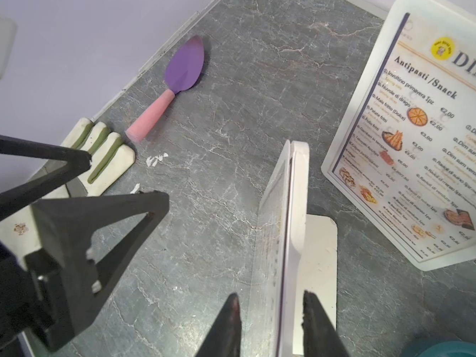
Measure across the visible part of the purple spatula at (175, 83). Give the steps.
Actual size ≈ 20.8 cm
Edge pixels: (138, 142), (202, 41)
Size in the image = √((202 - 138)² + (142 - 41)²) = 120 px
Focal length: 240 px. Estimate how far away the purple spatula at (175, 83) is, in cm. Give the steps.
Distance = focal length × actual size / size in the image = 240 × 20.8 / 120 = 41.6 cm
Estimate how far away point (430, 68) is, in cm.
16.3
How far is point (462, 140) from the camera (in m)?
0.171
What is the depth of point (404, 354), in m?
0.264
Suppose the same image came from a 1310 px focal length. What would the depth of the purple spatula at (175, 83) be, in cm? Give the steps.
Distance = focal length × actual size / size in the image = 1310 × 20.8 / 120 = 227.1 cm
